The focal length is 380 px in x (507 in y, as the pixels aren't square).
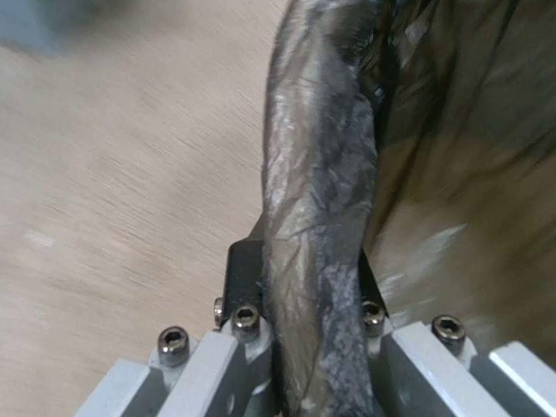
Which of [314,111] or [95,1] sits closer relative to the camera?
[314,111]

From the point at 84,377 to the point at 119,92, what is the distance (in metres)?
0.249

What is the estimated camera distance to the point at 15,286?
1.082 ft

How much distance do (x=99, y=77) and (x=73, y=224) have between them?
0.148 m

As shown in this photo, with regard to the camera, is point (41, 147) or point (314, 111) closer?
point (314, 111)

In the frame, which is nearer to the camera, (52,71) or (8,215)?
(8,215)

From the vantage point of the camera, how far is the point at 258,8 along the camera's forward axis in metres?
0.526

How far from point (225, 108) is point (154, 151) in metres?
0.092

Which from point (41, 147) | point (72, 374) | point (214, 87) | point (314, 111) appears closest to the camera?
point (314, 111)

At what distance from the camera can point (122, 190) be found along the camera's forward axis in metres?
0.401

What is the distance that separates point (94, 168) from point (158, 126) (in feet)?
0.262

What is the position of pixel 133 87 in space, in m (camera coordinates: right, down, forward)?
(-0.175, -0.110, 0.452)

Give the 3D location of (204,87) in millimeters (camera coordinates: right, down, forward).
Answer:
(-92, -112, 469)

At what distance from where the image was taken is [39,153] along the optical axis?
38.5cm

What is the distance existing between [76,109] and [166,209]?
0.454 feet

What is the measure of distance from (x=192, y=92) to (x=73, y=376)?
0.269m

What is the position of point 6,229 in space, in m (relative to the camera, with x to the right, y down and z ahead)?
(-0.261, 0.015, 0.351)

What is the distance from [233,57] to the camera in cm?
48.5

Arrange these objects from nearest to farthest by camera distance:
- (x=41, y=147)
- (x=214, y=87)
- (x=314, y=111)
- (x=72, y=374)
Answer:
(x=314, y=111)
(x=72, y=374)
(x=41, y=147)
(x=214, y=87)

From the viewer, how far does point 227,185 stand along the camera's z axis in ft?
1.372

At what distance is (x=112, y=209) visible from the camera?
0.393m

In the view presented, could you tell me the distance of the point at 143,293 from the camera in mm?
360

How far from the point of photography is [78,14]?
44.5 cm
